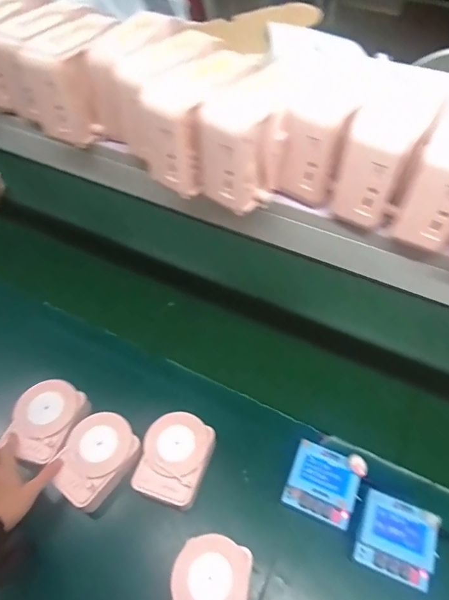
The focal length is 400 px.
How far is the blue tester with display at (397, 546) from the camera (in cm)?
57.9
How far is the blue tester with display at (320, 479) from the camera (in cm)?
62.0
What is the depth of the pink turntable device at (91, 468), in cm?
63.9
